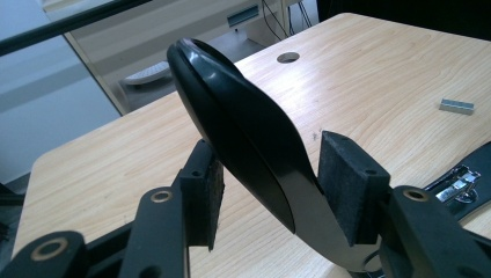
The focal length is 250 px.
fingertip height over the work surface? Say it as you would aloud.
Seven inches
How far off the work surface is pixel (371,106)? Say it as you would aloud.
Zero inches
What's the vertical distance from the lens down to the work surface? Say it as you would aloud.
Ten inches
